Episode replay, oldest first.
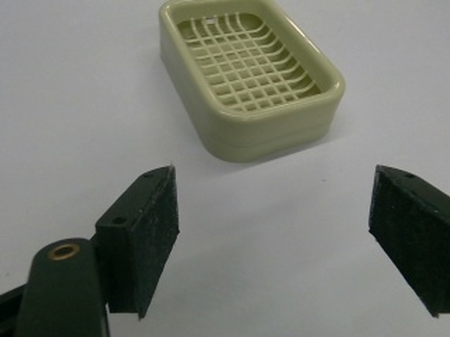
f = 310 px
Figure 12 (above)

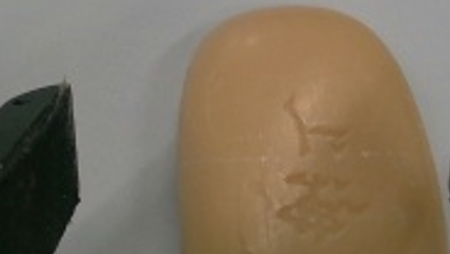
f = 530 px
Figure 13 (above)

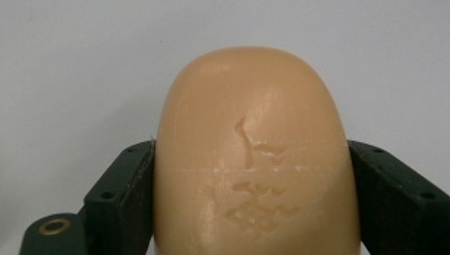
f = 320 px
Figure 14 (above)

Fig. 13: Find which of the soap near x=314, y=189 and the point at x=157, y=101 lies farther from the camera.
Out of the soap near x=314, y=189 and the point at x=157, y=101, the one further from the camera is the point at x=157, y=101.
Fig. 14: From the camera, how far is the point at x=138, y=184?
From where the picture was taken, the point at x=138, y=184 is about 77 millimeters away.
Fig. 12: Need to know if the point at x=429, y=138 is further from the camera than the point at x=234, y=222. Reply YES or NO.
YES
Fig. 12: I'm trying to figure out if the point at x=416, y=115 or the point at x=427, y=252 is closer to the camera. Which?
Weighing the point at x=416, y=115 against the point at x=427, y=252 for camera distance, the nearer is the point at x=427, y=252.
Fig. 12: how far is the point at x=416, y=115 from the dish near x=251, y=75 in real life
The estimated distance from the point at x=416, y=115 to the dish near x=251, y=75 is 121 millimeters.
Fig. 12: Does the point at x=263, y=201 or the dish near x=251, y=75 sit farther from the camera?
Comparing the dish near x=251, y=75 and the point at x=263, y=201, the more distant object is the dish near x=251, y=75.
